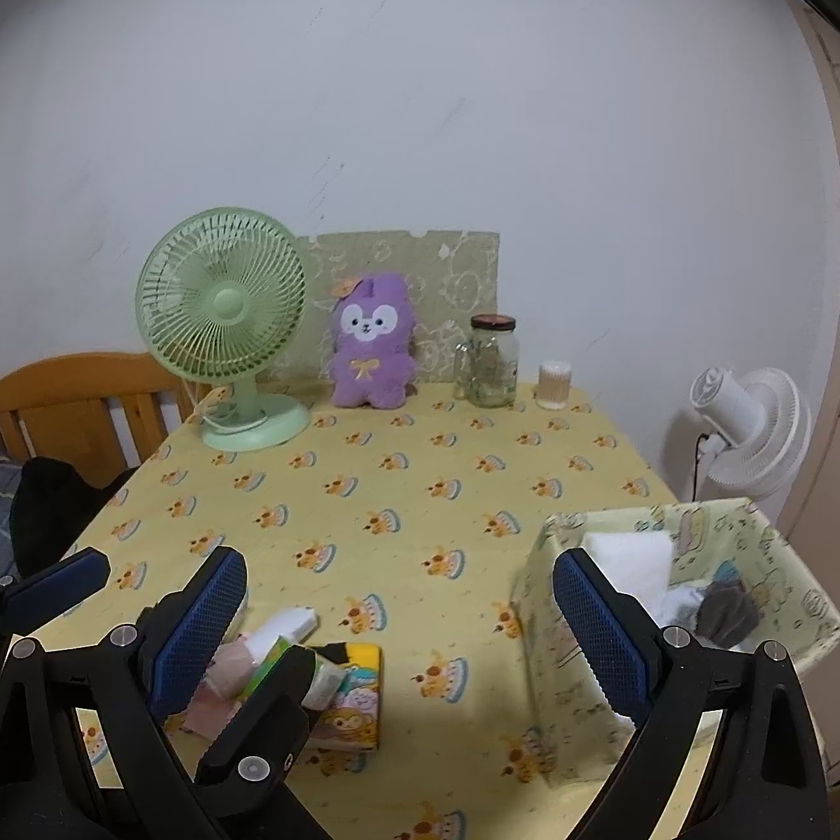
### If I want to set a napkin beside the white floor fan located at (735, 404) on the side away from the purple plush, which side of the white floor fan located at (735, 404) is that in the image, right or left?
right

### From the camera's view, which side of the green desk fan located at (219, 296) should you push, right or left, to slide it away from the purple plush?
right

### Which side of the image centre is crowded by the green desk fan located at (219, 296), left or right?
left

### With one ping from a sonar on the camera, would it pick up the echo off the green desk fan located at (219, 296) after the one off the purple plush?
no

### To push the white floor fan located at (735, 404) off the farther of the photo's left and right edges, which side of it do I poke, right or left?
right

